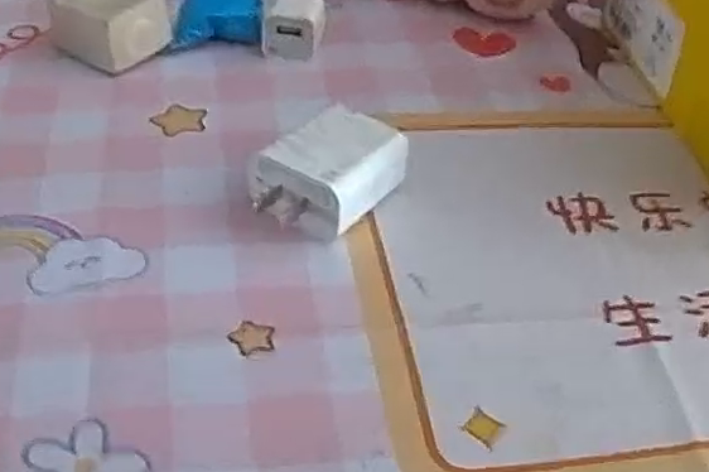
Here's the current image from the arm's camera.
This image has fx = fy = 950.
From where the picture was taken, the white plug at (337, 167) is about 13.9in away.
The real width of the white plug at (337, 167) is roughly 2.3in.
